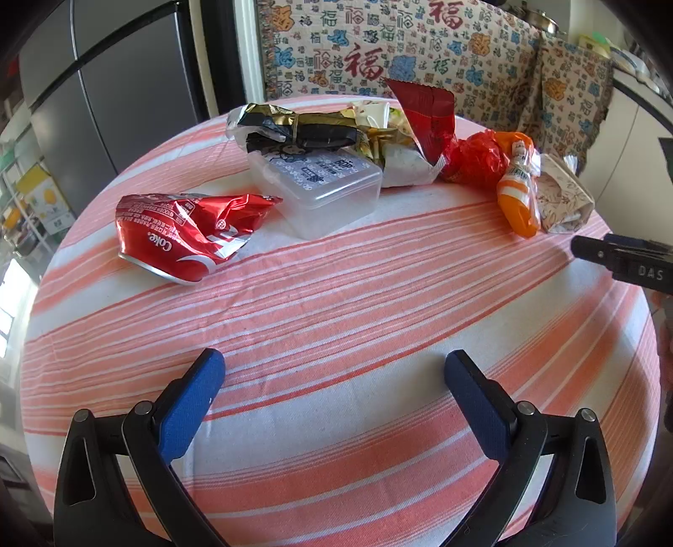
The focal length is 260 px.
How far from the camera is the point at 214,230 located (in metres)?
0.109

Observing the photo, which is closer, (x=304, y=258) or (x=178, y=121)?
(x=304, y=258)

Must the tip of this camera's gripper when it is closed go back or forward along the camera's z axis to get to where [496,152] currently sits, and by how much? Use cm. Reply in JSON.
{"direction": "forward", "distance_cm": 2.5}

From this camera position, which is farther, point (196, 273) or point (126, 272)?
point (126, 272)

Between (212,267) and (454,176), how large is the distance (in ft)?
0.603

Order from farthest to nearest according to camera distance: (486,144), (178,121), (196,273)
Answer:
(178,121) → (486,144) → (196,273)

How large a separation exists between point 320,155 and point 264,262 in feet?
0.242

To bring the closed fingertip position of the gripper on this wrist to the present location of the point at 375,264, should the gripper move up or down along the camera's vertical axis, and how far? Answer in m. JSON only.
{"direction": "up", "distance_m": 0.042}

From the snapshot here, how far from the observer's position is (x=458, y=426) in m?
0.087

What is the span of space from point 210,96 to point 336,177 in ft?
2.309

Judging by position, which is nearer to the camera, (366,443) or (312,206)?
(366,443)

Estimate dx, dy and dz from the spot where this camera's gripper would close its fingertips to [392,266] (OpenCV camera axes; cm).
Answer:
(3.2, -4.0, 0.7)

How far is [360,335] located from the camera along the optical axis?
0.114 metres

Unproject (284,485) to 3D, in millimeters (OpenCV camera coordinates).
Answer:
(-19, 79, 74)

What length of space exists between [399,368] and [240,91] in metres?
0.762

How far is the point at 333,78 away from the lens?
59.5 centimetres

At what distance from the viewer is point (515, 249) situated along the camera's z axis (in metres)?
0.148

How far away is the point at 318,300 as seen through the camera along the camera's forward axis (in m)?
0.126

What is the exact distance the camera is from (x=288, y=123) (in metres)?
0.132

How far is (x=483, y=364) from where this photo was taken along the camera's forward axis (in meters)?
0.103

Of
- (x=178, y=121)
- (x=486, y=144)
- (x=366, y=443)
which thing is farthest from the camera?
(x=178, y=121)

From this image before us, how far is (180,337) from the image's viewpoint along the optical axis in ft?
0.367

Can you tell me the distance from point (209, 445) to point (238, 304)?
0.070m

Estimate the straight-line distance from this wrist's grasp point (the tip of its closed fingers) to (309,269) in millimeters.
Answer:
41

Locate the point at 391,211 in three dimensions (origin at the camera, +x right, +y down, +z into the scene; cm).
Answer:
(3.8, -4.4, 16.6)

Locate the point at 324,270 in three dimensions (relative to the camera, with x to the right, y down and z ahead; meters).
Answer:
(-0.005, -0.004, 0.136)

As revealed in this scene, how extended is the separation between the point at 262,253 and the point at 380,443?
0.114 metres
